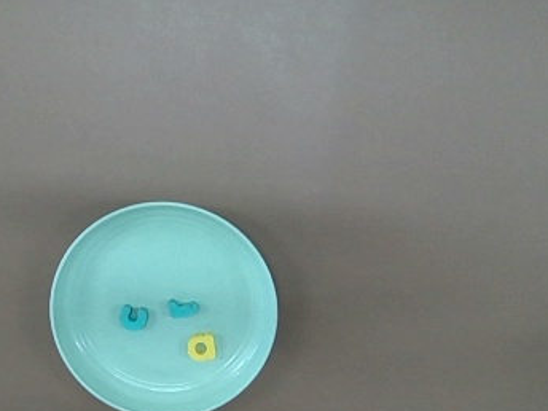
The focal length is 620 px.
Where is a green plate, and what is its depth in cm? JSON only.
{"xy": [147, 254], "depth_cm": 55.0}
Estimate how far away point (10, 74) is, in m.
0.531
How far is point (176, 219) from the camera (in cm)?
54.0
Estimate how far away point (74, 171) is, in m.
0.544
